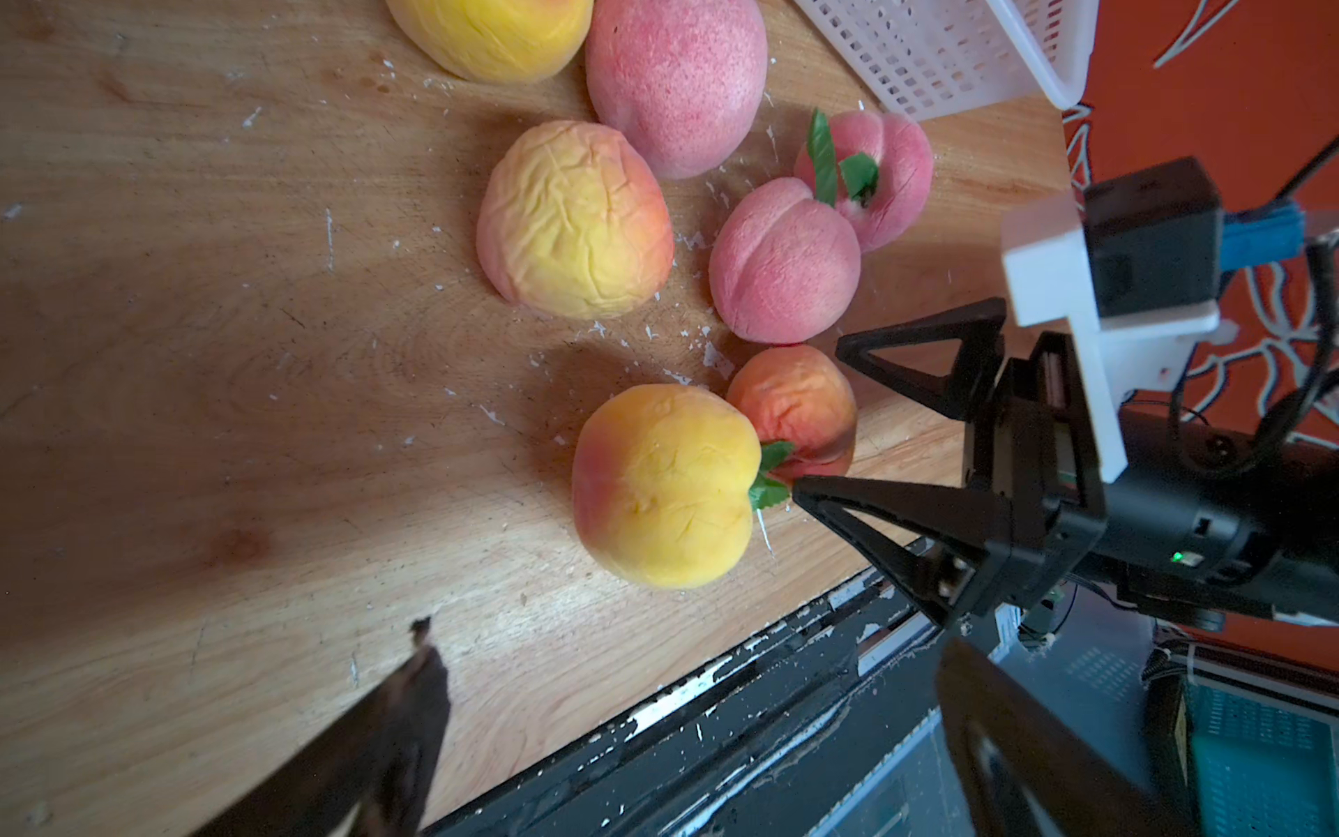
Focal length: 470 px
Plotting raw top-origin pixel (x, y) centers on a standard y-up chart, which point sits nearer the chart's top, the leaf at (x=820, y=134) or the yellow-orange peach at (x=792, y=393)?
=> the yellow-orange peach
Which vertical line of a 3x3 composition grid lies farther from the basket at (x=941, y=56): right or left?
=> left
Is the basket at (x=941, y=56) neither left of the centre nor in the exact middle of the photo?
=> yes
